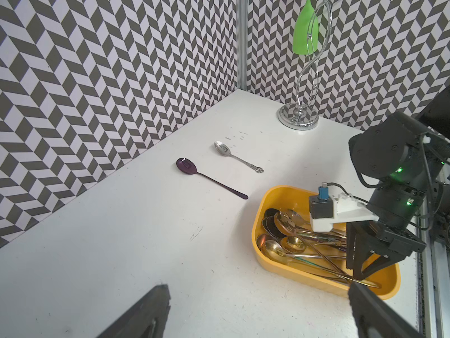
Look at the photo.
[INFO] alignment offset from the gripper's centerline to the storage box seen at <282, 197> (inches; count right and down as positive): (+3.4, +5.7)
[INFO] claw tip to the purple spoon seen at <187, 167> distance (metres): 0.441
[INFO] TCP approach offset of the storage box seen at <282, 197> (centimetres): 30.7
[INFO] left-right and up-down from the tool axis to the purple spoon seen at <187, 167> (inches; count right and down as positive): (-6.0, +4.5)
